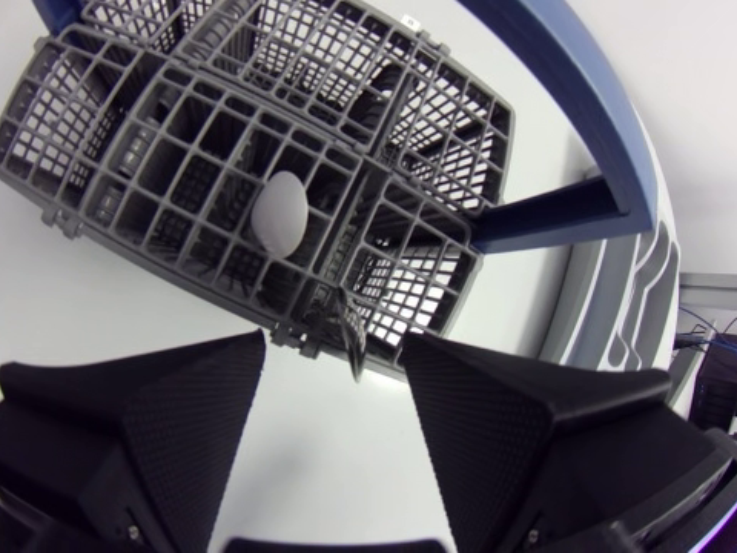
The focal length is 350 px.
[request] checking depth order, the blue handle @ (579,215) or the surface at (264,383) nearer the camera?
[reply] The blue handle @ (579,215).
[request] How much more depth does the surface at (380,433) have than the spoon @ (283,214)?
[reply] 17.3 centimeters.
[request] Measure the blue handle @ (579,215) to the spoon @ (283,214), straight line.
[reply] 9.0 centimeters.
[request] The surface at (277,453) is how far from the camera?
[reply] 24.3 centimeters.
[request] Tell me the distance between the surface at (410,456) and the surface at (432,223).
[reply] 23.5 centimeters.
[request] please estimate depth for the surface at (432,223)
[reply] 14.8 centimeters.
[request] Depth check: which is nearer the camera, the surface at (85,275) or the surface at (410,456)?
[reply] The surface at (85,275).
[request] Give me the direct distance from the surface at (380,433) to the surface at (462,394).
[reply] 22.9 centimeters.
